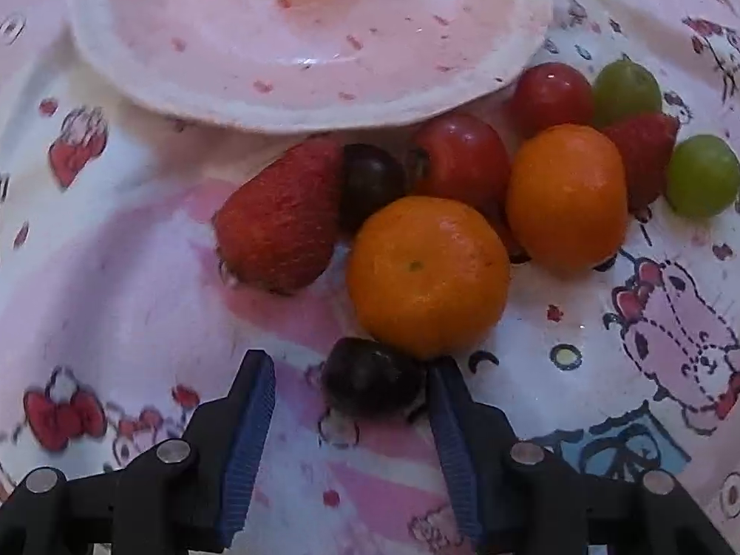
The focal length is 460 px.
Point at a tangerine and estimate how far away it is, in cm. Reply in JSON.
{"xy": [429, 276], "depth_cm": 10.7}
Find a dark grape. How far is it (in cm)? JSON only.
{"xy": [372, 377], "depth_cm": 10.7}
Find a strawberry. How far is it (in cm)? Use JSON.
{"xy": [281, 220], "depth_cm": 11.1}
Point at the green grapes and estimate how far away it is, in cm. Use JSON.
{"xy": [702, 176], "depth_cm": 12.4}
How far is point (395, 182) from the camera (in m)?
0.128
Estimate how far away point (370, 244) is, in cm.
11.5
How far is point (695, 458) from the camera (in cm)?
10.0
